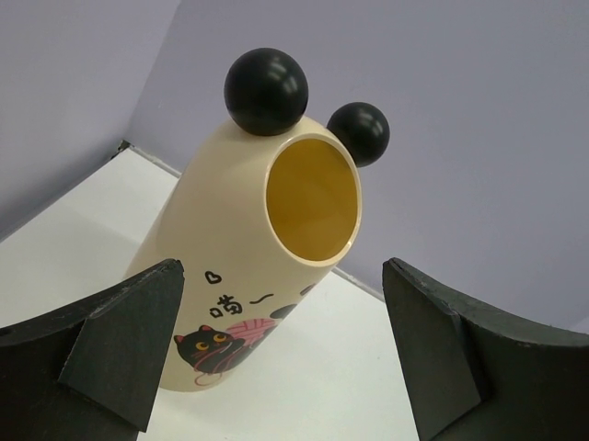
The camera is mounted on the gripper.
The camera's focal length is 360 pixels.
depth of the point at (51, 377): 7.1 centimeters
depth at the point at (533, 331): 7.3 centimeters
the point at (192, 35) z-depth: 65.4 centimeters
